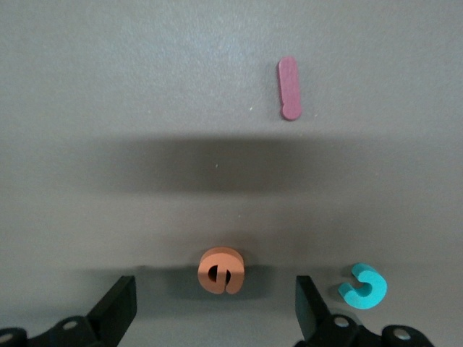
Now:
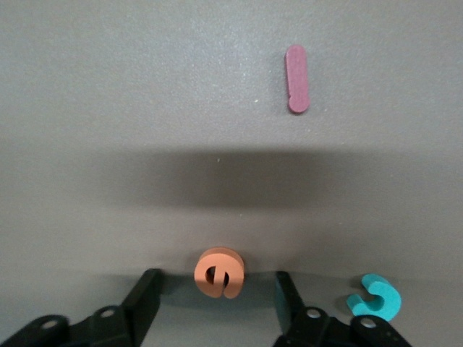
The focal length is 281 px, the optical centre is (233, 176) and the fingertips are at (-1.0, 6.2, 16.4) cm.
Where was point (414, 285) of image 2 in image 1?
[398, 270]
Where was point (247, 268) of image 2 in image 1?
[246, 262]
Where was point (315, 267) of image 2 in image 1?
[309, 259]
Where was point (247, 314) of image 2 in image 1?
[246, 304]
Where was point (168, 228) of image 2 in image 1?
[166, 218]
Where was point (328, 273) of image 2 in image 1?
[321, 264]
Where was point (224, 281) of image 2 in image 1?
[226, 278]
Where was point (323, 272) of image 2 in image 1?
[317, 263]
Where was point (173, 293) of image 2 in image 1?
[173, 286]
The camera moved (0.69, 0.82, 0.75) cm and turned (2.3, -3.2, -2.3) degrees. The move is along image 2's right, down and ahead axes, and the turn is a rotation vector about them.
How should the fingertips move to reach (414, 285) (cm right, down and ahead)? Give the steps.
In image 1: (398, 270)
Lens distortion: small
Without the rotation = (398, 270) rotated by (-2.3, 3.2, 2.3) degrees = (418, 294)
Shift in y = 294 - 285 = 9 px, too small to triangulate
Estimated depth: about 14.7 cm
Right of the camera: about 9.6 cm
Down from the camera: about 5.8 cm
Offset = (right, down, depth) - fingertips = (9.6, 5.8, 14.7) - (-1.0, 6.2, 16.4) = (10.6, -0.4, -1.7) cm
Between the fingers? no
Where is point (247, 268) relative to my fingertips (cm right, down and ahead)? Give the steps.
In image 1: (246, 262)
Lens distortion: small
Without the rotation = (246, 262) rotated by (-2.3, 3.2, 2.3) degrees = (258, 276)
Shift in x = 258 - 247 = 11 px
Pixels from centre = 258 - 233 = 25 px
Depth = (focal length * move right - pixels from centre * move ahead) / shift = (281 * 0.69 - 25 * 0.75) / 11 = (193.89 - 18.75) / 11 = 175.14 / 11 = 15.9 cm
Right of the camera = (x - centre x) * depth / focal length = (247 - 233) * 15.9 / 281 = 0.8 cm
Down from the camera = (y - centre y) * depth / focal length = (268 - 176) * 15.9 / 281 = 5.2 cm
Offset = (right, down, depth) - fingertips = (0.8, 5.2, 15.9) - (-1.0, 6.2, 16.4) = (1.8, -1.0, -0.5) cm
Between the fingers? maybe
